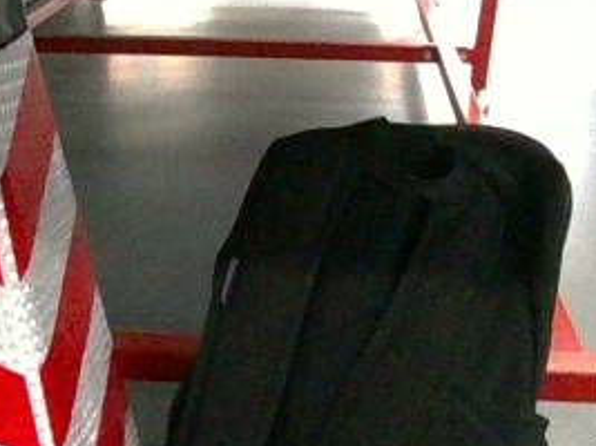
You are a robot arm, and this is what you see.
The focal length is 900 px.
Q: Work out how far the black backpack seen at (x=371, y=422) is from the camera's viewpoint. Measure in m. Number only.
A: 0.659
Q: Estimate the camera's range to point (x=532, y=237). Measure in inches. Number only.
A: 27.7
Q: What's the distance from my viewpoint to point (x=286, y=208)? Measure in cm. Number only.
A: 66.9
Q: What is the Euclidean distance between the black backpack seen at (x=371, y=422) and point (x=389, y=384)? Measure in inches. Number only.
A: 1.3
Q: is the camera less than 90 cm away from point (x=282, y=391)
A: Yes.
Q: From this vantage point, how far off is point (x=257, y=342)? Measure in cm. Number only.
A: 66.0
